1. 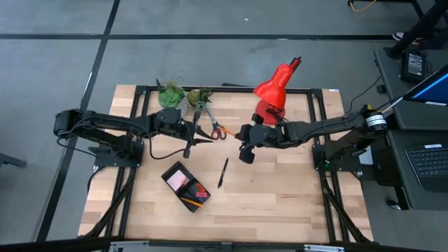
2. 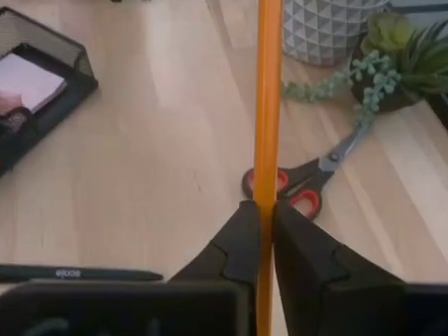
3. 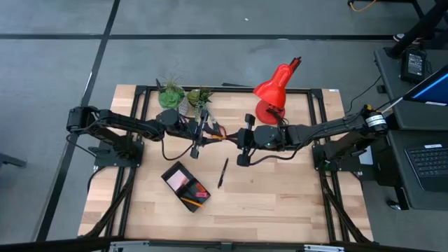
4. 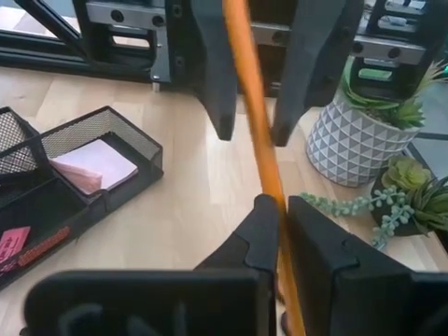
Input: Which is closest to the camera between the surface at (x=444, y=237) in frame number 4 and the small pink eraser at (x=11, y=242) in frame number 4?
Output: The small pink eraser at (x=11, y=242) in frame number 4
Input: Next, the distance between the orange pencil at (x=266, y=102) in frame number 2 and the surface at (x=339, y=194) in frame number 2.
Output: 261 mm
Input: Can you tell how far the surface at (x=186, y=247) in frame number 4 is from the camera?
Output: 350 mm
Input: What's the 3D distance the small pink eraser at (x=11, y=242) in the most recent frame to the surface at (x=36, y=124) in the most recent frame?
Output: 189 mm
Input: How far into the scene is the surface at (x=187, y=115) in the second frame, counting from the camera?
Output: 360 mm
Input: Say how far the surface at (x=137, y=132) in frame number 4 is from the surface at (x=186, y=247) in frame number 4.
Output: 155 mm
